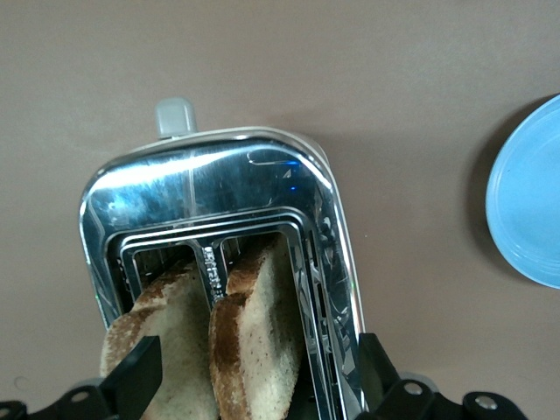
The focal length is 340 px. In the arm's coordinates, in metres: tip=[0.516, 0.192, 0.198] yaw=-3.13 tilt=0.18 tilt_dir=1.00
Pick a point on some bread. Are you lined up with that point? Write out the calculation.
Bread: at (255, 337)
Where the gripper would land: (265, 325)
Offset right in the image ≈ -0.004 m
Offset up in the image ≈ -0.002 m
Image right, in the arm's axes = (cos(yaw), sin(yaw)) = (cos(-3.13), sin(-3.13)) = (-1.000, -0.012)
Image up, in the arm's axes = (-sin(yaw), cos(yaw)) = (0.012, -1.000)
Move = offset right · image right + offset up · image up = -0.004 · (-1.000, -0.012) + (-0.002) · (0.012, -1.000) = (0.004, 0.002) m
Goal = tip + move = (0.516, 0.192) + (0.004, 0.002) = (0.520, 0.194) m
Distance to move = √(0.004² + 0.002²) = 0.004 m
Lined up (within 0.02 m)? 0.004 < 0.02, so yes
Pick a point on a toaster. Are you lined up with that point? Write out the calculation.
Toaster: at (187, 196)
Where the gripper would land: (265, 325)
Offset right in the image ≈ -0.040 m
Offset up in the image ≈ 0.067 m
Image right, in the arm's axes = (cos(yaw), sin(yaw)) = (cos(-3.13), sin(-3.13)) = (-1.000, -0.012)
Image up, in the arm's axes = (-sin(yaw), cos(yaw)) = (0.012, -1.000)
Move = offset right · image right + offset up · image up = -0.040 · (-1.000, -0.012) + 0.067 · (0.012, -1.000) = (0.041, -0.067) m
Goal = tip + move = (0.516, 0.192) + (0.041, -0.067) = (0.557, 0.125) m
Distance to move = √(0.041² + (-0.067)²) = 0.079 m
Lined up (within 0.02 m)? 0.079 ≥ 0.02, so no
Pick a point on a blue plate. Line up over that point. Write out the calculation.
Blue plate: at (523, 184)
Where the gripper would land: (265, 325)
Offset right in the image ≈ 0.227 m
Offset up in the image ≈ 0.044 m
Image right, in the arm's axes = (cos(yaw), sin(yaw)) = (cos(-3.13), sin(-3.13)) = (-1.000, -0.012)
Image up, in the arm's axes = (-sin(yaw), cos(yaw)) = (0.012, -1.000)
Move = offset right · image right + offset up · image up = 0.227 · (-1.000, -0.012) + 0.044 · (0.012, -1.000) = (-0.226, -0.047) m
Goal = tip + move = (0.516, 0.192) + (-0.226, -0.047) = (0.290, 0.145) m
Distance to move = √((-0.226)² + (-0.047)²) = 0.231 m
Already lined up (within 0.02 m)? 0.231 ≥ 0.02, so no
